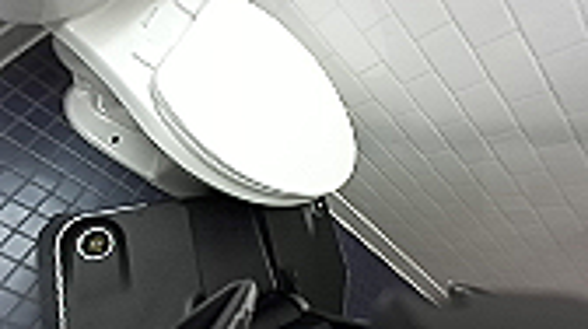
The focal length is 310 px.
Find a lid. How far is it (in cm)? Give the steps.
Position in the image: (253, 110)
Edge pixels: (178, 42), (348, 172)
Span in pixels = sqrt((348 - 178)^2 + (172 - 42)^2) = 214 px
True span: about 41.6 cm
Distance from the camera = focal length * true span / span in pixels = 310 * 41.6 / 214 = 60.3 cm
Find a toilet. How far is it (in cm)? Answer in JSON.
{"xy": [204, 99], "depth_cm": 51.6}
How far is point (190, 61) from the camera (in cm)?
52.2
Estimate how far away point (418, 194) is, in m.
1.026
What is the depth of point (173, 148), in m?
0.520
